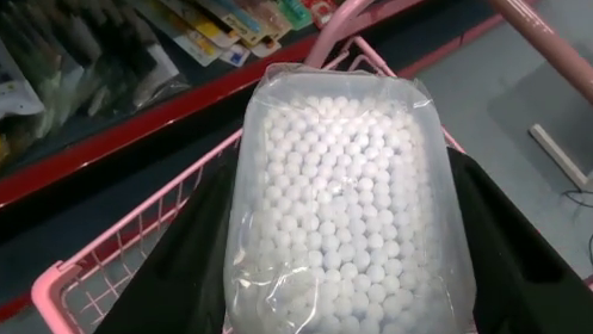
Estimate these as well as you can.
(1) Work out how far the surface at column 490, row 155 is from the camera's viewpoint. [centimeters] Digits only.
Solution: 133.9
(2) Is the surface at column 501, row 130 nearer the camera than the surface at column 54, row 8, or is it the reverse?
Solution: surface at column 54, row 8
(3) Between the surface at column 285, row 142 and the surface at column 34, row 179, which is at greater depth?
Solution: surface at column 34, row 179
(4) I want to know how far the surface at column 54, row 8 is from the surface at column 34, row 179. [centimeters] Digits only.
Solution: 27.6
(5) Is the distance from the camera to the surface at column 10, row 310 smaller than the distance from the camera to the surface at column 590, row 183?
Solution: yes
(6) Please give distance of the surface at column 285, row 142 from the surface at column 490, row 155. [centimeters] Digits only.
Solution: 139.9
(7) How far is the surface at column 590, row 183 away from the surface at column 10, row 310 (centimeters)? Digits only.
Solution: 178.8
